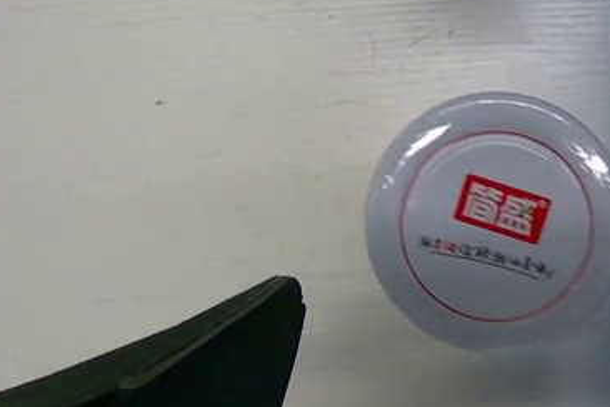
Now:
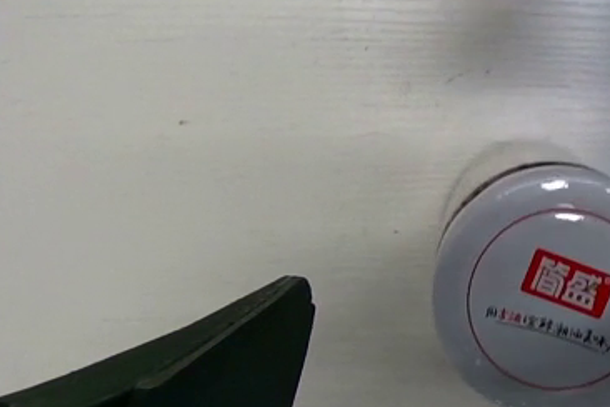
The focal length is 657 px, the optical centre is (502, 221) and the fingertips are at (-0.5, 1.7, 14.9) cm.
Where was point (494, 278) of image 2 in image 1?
[425, 208]
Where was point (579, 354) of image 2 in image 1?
[519, 282]
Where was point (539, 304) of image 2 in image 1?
[473, 232]
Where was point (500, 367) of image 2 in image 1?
[441, 301]
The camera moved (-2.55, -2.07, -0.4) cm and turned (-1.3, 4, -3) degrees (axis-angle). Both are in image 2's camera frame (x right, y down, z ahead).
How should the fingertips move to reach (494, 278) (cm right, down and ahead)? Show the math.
In image 1: (425, 208)
Lens distortion: small
Corrected for the turn = (425, 208) rotated by (1.3, -4, 3) degrees = (379, 188)
Parallax in x = 379 - 494 = -115 px
Pixels from centre = 379 - 502 = -123 px
Depth = (focal length * move right - pixels from centre * move ahead) / parallax = (657 * (-2.55) - (-123) * (-0.4)) / (-115) = (-1675.35 - 49.2) / (-115) = -1724.55 / (-115) = 15.0 cm
Right of the camera = (x - centre x) * depth / focal length = (494 - 502) * 15.0 / 657 = -0.2 cm
Down from the camera = (y - centre y) * depth / focal length = (278 - 221) * 15.0 / 657 = 1.3 cm
From the fingertips = (right, down, depth) - fingertips = (-0.2, 1.3, 15.0) - (-0.5, 1.7, 14.9) = (0.3, -0.4, 0.1) cm
Between the fingers? yes
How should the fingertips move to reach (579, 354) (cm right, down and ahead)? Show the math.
In image 1: (519, 282)
Lens distortion: small
Corrected for the turn = (519, 282) rotated by (1.3, -4, 3) degrees = (470, 267)
Parallax in x = 470 - 579 = -109 px
Pixels from centre = 470 - 502 = -32 px
Depth = (focal length * move right - pixels from centre * move ahead) / parallax = (657 * (-2.55) - (-32) * (-0.4)) / (-109) = (-1675.35 - 12.8) / (-109) = -1688.15 / (-109) = 15.5 cm
Right of the camera = (x - centre x) * depth / focal length = (579 - 502) * 15.5 / 657 = 1.8 cm
Down from the camera = (y - centre y) * depth / focal length = (354 - 221) * 15.5 / 657 = 3.1 cm
From the fingertips = (right, down, depth) - fingertips = (1.8, 3.1, 15.5) - (-0.5, 1.7, 14.9) = (2.3, 1.4, 0.6) cm
Between the fingers? maybe
